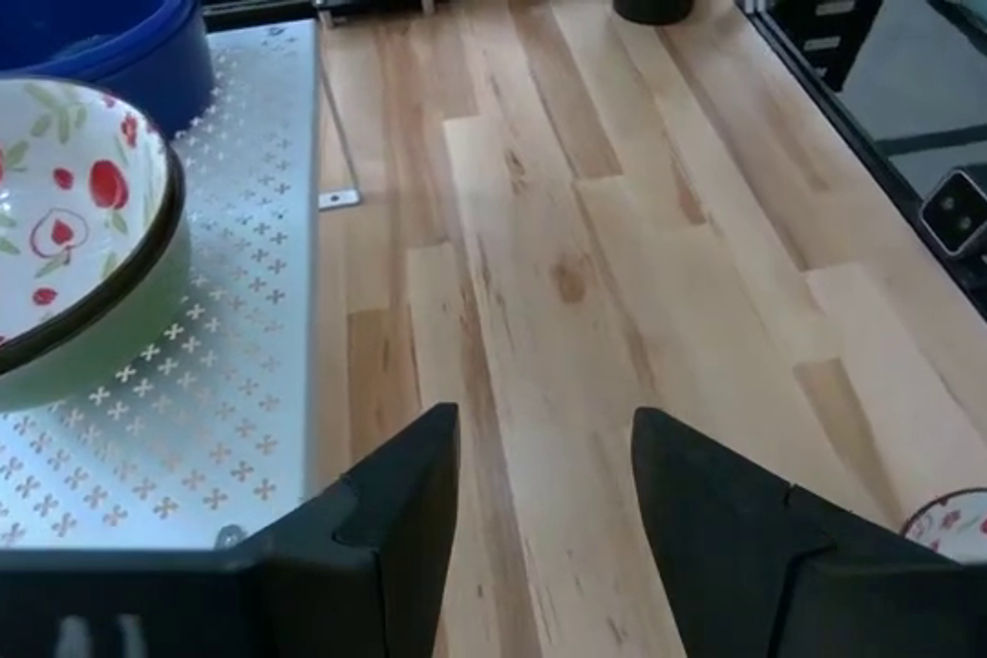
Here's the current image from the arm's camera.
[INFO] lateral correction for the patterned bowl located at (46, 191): Left.
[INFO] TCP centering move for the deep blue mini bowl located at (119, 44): Left by 17.7 centimetres, up by 8.7 centimetres.
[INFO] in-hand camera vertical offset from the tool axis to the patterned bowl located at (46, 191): Up by 3.1 centimetres.
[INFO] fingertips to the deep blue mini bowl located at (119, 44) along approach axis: 18.3 centimetres.
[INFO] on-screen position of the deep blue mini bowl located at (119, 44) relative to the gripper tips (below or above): Above.
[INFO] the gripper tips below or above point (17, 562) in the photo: Above.
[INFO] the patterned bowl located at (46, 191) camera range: 22.3 centimetres.
